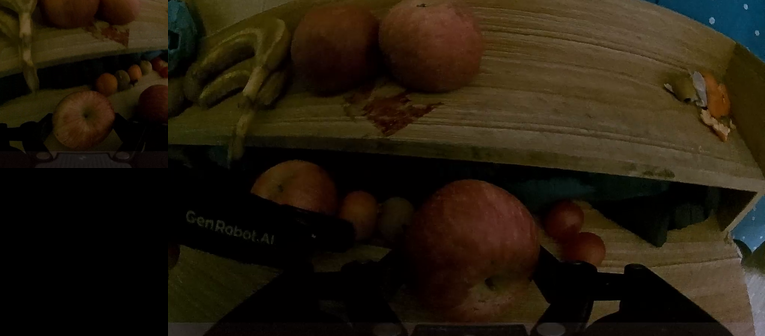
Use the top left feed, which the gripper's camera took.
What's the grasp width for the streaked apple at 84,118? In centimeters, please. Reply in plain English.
The physical width of the streaked apple at 84,118 comes out to 6.4 centimetres.

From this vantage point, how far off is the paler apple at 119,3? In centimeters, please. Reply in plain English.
The paler apple at 119,3 sits 13.9 centimetres from the camera.

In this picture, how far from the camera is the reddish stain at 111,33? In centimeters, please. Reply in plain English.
In this image, the depth of the reddish stain at 111,33 is roughly 16.5 centimetres.

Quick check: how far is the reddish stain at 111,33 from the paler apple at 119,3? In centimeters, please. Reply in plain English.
The estimated distance from the paler apple at 119,3 to the reddish stain at 111,33 is 4.2 centimetres.

